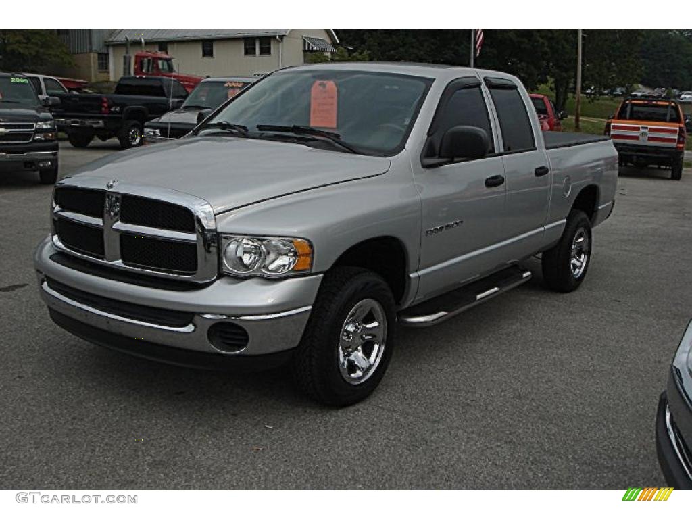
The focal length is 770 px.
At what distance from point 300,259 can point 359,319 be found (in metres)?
0.64

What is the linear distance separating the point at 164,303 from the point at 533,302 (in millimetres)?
3793

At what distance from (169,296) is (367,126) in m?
1.76

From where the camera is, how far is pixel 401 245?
14.4 ft

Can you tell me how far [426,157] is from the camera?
4.64 m

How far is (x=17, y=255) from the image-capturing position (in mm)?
7535

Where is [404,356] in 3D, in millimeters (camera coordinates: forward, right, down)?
(5051, 386, 640)

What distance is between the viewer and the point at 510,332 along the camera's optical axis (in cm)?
566

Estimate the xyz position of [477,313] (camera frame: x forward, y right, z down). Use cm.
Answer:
(614, 106, 43)

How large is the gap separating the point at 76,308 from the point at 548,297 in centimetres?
419

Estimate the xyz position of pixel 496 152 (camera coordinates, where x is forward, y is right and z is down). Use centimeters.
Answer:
(542, 106, -76)

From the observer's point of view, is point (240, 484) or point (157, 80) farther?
point (157, 80)

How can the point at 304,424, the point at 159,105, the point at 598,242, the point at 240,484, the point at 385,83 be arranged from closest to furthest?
the point at 240,484 → the point at 304,424 → the point at 385,83 → the point at 598,242 → the point at 159,105

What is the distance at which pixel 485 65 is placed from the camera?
42.6 m

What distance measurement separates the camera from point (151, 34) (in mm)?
45031

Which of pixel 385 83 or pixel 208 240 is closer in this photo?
pixel 208 240

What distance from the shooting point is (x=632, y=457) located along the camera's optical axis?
12.2ft

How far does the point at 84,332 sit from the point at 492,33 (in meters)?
40.6

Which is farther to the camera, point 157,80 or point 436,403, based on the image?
point 157,80

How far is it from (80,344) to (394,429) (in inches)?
89.4

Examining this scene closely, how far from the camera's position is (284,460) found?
357 cm

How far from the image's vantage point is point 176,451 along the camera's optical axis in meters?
3.62

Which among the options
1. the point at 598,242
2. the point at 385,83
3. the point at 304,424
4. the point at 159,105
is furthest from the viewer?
the point at 159,105
